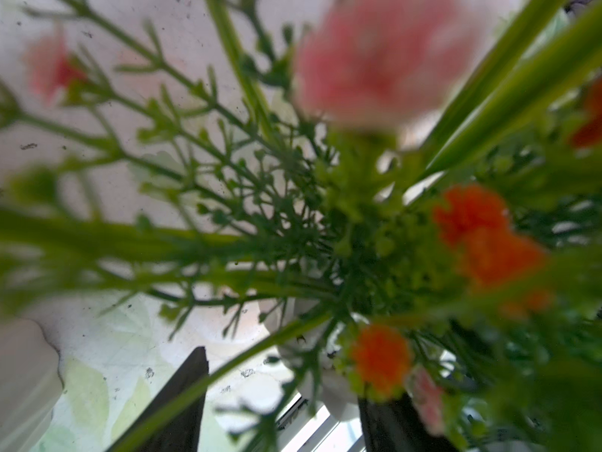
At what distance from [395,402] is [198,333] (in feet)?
0.42

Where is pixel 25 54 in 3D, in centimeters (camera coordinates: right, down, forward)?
(-15.3, -8.9, 12.8)

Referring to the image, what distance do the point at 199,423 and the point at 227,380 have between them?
89 mm

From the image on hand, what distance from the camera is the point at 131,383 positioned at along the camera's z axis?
0.497 ft

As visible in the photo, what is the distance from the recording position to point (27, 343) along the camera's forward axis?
0.13m

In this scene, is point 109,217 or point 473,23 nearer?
point 109,217

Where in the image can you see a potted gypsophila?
(321, 242)

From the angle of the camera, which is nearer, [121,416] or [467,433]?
[467,433]

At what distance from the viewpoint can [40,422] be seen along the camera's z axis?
0.415ft

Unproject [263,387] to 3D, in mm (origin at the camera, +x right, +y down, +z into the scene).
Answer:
(-26, 103, 174)

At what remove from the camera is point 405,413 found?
0.07 meters

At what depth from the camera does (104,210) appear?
0.14 m

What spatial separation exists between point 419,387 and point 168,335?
0.473 ft

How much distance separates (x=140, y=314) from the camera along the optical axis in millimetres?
150

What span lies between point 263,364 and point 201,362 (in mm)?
98

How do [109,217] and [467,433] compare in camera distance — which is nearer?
[467,433]

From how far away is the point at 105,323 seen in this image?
5.74 inches

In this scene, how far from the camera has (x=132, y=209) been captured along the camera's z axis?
0.15 meters
